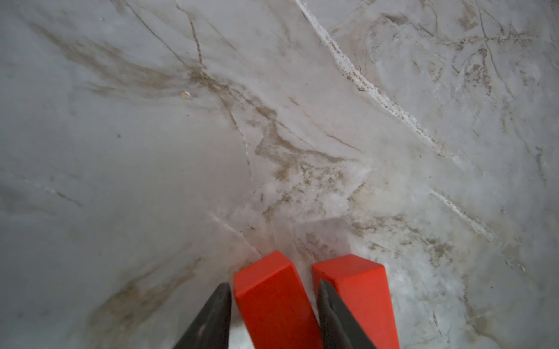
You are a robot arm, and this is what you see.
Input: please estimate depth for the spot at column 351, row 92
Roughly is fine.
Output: Somewhere near 15 cm.
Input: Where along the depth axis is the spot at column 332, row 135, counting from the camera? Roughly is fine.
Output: Close to 14 cm.
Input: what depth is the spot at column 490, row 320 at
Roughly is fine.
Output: Somewhere near 15 cm.
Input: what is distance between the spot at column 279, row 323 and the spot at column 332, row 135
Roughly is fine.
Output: Estimated: 11 cm.
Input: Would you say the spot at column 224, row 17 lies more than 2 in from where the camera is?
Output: yes
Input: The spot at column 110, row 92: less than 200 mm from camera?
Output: yes
